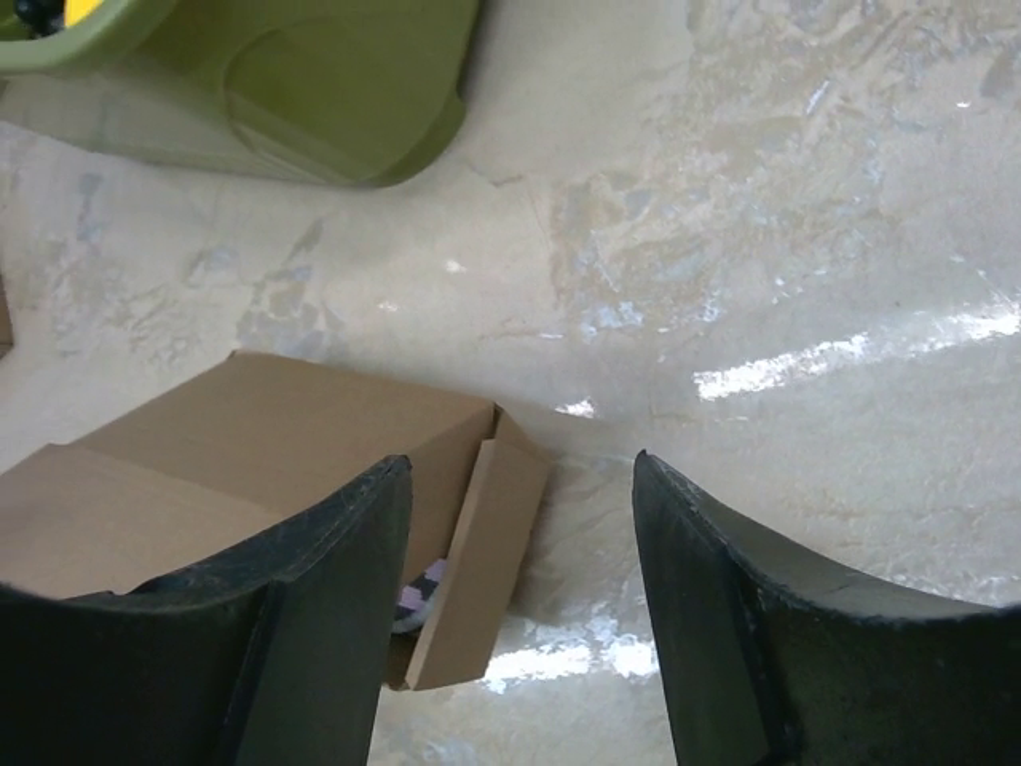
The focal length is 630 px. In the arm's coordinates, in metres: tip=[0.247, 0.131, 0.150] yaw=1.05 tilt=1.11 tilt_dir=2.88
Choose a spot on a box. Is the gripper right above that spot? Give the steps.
Box: at (246, 446)
Spot straight below the gripper: (666, 483)
Error right in the picture ≈ -0.130 m
Error up in the picture ≈ 0.012 m
Picture right, in the arm's axes = (cos(yaw), sin(yaw)) = (cos(1.05), sin(1.05)) = (0.498, 0.867)
Picture up, in the arm's axes = (-sin(yaw), cos(yaw)) = (-0.867, 0.498)
Move = error right * picture right + error up * picture up = -0.130 * (0.498, 0.867) + 0.012 * (-0.867, 0.498) = (-0.075, -0.107) m
Target = tip + move = (0.247, 0.131) + (-0.075, -0.107) = (0.172, 0.024) m
Distance to move = sqrt((-0.075)^2 + (-0.107)^2) = 0.131 m
Lined up (within 0.02 m)? 0.131 >= 0.02, so no
